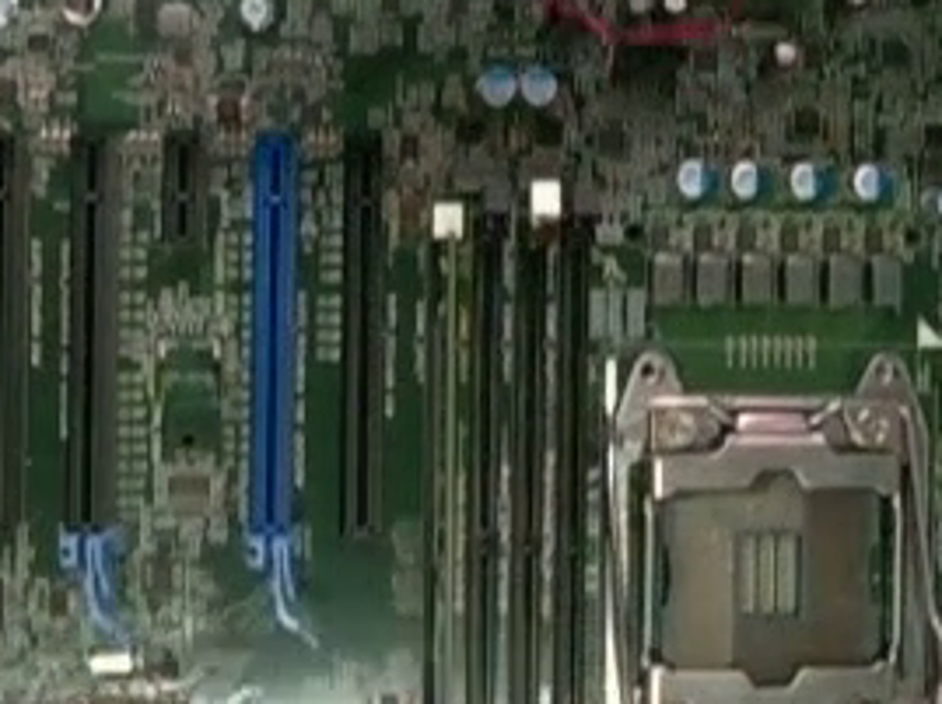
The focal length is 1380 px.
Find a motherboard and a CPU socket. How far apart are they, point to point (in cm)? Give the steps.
Motherboard: pixel (316, 362), depth: about 32.0 cm
CPU socket: pixel (775, 618), depth: about 32.2 cm
Gap across the image: about 12.3 cm
Depth gap = 32.2 - 32.0 = 0.2 cm
Distance = sqrt(gap across the image^2 + depth gap^2) = sqrt(12.3^2 + 0.2^2) = 12.3 cm
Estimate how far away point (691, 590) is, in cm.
32.1
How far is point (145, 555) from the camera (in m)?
0.32
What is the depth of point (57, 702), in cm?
31.6
